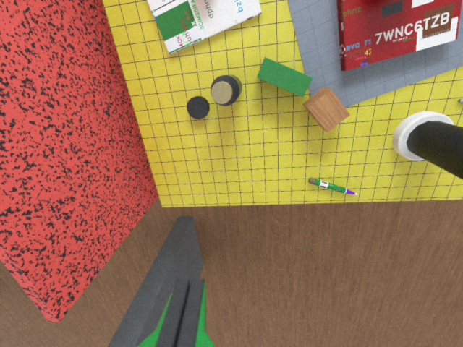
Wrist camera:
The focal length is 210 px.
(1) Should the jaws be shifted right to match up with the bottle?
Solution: Yes
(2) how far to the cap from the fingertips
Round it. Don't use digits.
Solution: Fifteen inches
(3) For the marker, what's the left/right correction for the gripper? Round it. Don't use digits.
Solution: Right: nine inches
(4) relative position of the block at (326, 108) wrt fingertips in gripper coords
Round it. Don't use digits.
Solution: Right: seven inches, up: four inches, forward: eleven inches
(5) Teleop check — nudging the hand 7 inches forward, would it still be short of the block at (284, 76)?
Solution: Yes
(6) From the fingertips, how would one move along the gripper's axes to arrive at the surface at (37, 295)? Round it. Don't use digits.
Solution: Left: ten inches, down: six inches, forward: six inches
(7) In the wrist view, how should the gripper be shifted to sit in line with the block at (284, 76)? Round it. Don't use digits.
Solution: Right: four inches, up: six inches
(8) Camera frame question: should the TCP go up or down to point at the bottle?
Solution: Up
